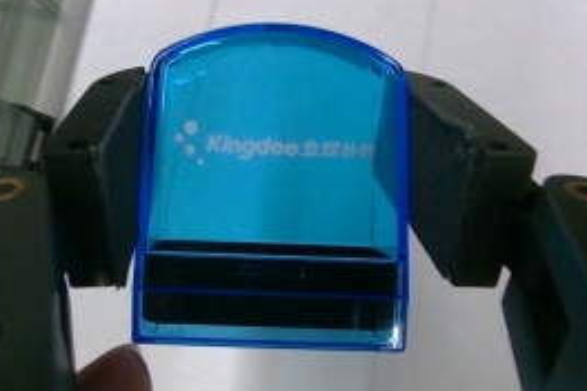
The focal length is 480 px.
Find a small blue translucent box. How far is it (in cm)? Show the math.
Position in the image: (272, 265)
Endpoints: (142, 181), (406, 190)
Apparent size = sqrt((406 - 142)^2 + (190 - 181)^2) = 264 px
Real size: about 4.8 cm
Depth = focal length * real size / apparent size = 480 * 4.8 / 264 = 8.7 cm
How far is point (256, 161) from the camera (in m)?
0.09
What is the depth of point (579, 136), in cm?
19.5
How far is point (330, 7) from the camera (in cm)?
20.9
